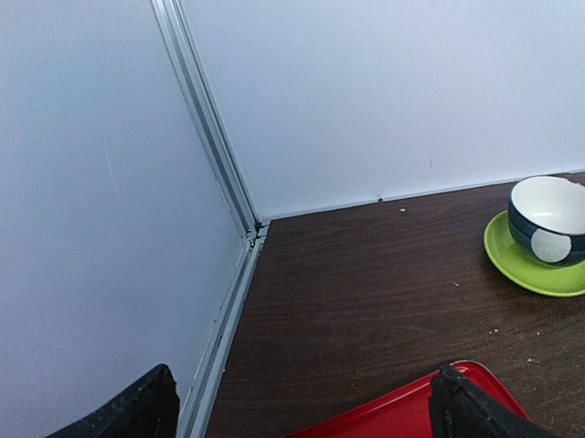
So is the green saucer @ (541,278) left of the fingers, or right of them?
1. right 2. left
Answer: 1. right
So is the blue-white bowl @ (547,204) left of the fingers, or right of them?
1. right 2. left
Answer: 1. right
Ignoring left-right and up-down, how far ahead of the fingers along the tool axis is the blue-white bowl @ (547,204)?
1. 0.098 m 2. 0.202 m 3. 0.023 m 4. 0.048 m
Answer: 2. 0.202 m
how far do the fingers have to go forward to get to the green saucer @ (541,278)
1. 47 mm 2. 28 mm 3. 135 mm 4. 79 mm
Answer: 3. 135 mm
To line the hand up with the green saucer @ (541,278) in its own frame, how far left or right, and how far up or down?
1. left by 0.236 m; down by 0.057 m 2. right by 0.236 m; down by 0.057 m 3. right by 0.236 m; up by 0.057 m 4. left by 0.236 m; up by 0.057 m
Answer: 2. right by 0.236 m; down by 0.057 m
